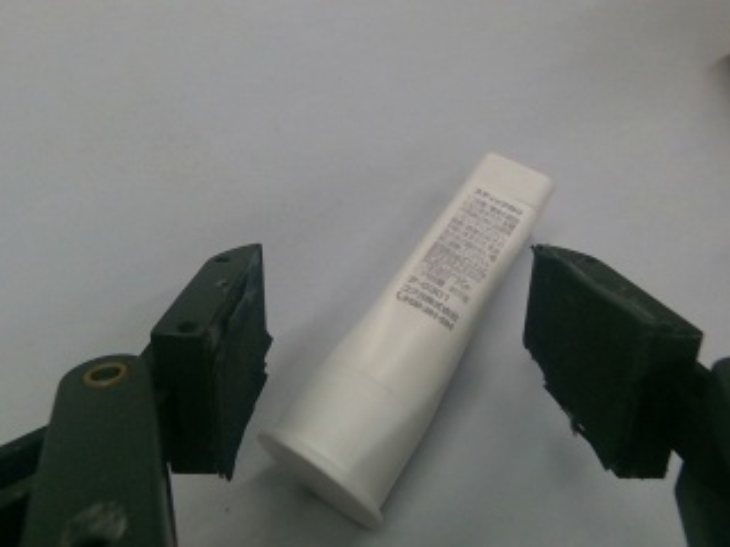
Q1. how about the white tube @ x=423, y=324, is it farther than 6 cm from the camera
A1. Yes.

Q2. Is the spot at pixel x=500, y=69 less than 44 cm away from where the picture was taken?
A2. Yes.

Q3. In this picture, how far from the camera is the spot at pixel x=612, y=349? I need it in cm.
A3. 7.3 cm.

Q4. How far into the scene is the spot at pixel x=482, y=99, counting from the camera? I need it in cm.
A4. 16.9 cm.

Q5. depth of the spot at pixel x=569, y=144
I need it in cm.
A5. 15.8 cm.

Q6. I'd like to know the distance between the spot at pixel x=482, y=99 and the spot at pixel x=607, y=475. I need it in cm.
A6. 12.1 cm.

